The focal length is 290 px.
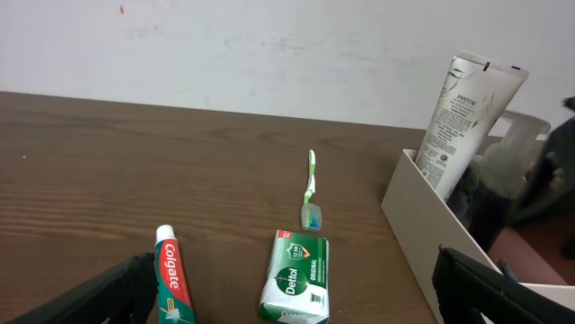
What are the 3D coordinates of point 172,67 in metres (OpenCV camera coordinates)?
(-0.223, -0.179, 0.552)

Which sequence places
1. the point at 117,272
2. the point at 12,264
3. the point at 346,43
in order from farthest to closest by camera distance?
the point at 346,43 > the point at 12,264 > the point at 117,272

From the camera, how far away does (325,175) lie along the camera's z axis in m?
0.45

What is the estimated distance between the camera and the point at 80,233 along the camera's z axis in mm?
294

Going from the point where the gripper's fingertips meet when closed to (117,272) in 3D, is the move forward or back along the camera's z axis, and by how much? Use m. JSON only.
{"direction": "back", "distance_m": 0.019}

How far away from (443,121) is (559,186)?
12.9 cm

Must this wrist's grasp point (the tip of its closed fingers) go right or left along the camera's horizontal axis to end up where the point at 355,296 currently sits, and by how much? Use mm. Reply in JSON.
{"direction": "right", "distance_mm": 63}

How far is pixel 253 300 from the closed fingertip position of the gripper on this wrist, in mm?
190

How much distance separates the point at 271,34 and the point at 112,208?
0.39 meters

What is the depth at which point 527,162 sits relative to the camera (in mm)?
295

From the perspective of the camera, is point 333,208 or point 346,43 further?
point 346,43

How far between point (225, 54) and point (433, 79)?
0.43 metres

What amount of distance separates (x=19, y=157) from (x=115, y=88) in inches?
8.96

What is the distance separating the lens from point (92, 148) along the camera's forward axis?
1.396 ft

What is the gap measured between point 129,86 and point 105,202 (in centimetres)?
31.6

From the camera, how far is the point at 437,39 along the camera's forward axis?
0.56 m

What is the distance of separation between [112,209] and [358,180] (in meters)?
0.33

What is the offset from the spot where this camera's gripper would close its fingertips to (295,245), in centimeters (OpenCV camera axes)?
(0.6, 4.7, 18.9)

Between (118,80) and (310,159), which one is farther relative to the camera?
(118,80)

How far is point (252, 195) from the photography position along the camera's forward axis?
1.263 feet

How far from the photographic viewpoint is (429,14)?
1.763 ft

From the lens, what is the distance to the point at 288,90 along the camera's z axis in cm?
59.5

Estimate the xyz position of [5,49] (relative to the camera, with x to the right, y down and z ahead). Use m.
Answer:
(-0.503, -0.199, 0.513)

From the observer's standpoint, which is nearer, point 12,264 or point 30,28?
point 12,264

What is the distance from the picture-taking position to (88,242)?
0.29m

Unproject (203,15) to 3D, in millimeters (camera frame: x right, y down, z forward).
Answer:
(-153, -258, 510)

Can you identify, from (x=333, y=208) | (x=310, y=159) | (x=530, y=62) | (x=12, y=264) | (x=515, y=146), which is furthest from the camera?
(x=530, y=62)
